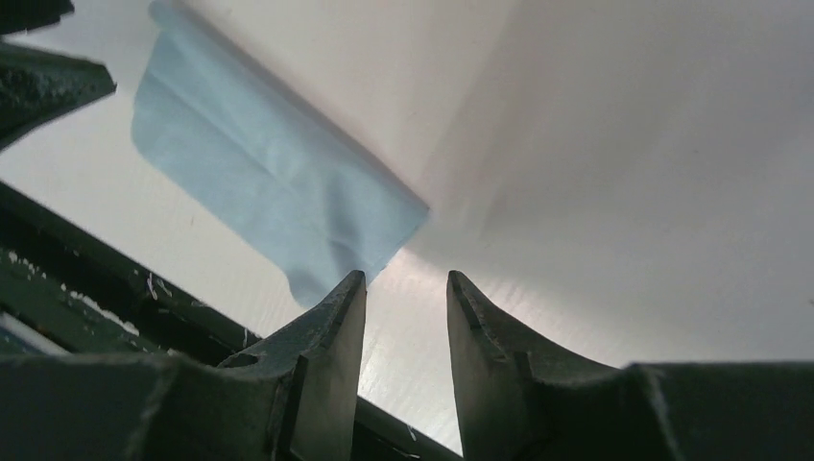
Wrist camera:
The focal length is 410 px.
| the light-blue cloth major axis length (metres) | 0.135 |
